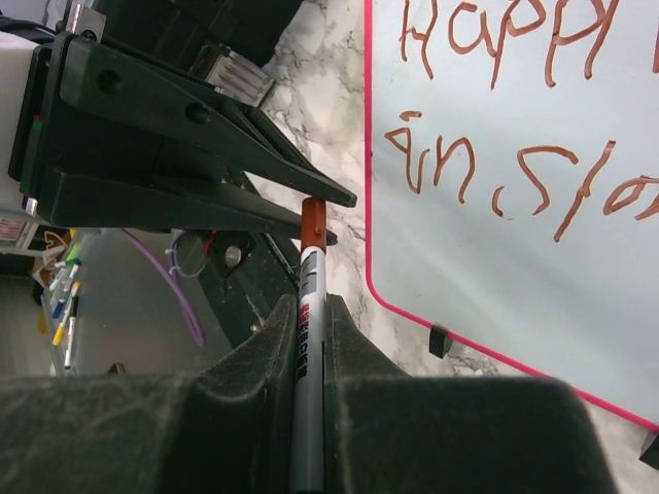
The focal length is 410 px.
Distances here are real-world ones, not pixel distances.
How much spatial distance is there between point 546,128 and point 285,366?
0.21 metres

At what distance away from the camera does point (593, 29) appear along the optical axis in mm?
190

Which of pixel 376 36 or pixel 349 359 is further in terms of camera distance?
pixel 376 36

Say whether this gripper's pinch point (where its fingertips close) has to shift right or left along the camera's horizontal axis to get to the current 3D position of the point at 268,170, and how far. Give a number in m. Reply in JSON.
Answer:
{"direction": "left", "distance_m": 0.021}

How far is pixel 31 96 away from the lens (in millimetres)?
141

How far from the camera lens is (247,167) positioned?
0.17 m

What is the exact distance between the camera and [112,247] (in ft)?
2.45

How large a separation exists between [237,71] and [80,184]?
40.7 centimetres

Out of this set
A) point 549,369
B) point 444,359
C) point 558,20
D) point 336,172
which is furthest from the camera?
point 336,172

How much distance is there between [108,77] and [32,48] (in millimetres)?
32

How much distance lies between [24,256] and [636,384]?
10.440 ft

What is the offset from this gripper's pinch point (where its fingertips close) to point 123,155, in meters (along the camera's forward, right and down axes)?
(0.017, -0.080, -0.058)

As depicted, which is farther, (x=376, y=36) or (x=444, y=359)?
(x=444, y=359)

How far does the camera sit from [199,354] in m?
0.55

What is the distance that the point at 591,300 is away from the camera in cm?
23.7

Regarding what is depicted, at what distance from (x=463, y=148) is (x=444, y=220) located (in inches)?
2.10

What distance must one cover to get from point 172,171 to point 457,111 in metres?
0.17

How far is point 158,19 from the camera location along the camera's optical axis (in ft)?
1.42

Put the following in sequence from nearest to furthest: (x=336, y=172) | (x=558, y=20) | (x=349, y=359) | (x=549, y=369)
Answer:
(x=349, y=359) → (x=558, y=20) → (x=549, y=369) → (x=336, y=172)

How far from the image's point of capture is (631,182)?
20.2 cm

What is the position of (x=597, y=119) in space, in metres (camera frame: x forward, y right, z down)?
(0.202, 0.134, -0.066)

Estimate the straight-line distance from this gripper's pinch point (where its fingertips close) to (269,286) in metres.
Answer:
0.35

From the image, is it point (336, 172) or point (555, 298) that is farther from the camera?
point (336, 172)

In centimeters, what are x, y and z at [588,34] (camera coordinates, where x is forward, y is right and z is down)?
(19.2, 12.3, -10.3)

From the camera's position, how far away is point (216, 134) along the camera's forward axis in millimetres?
161

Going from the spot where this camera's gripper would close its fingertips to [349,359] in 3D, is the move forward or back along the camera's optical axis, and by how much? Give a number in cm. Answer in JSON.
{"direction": "back", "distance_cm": 6.3}

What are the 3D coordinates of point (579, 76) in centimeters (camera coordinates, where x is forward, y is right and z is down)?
(20.1, 12.4, -8.7)
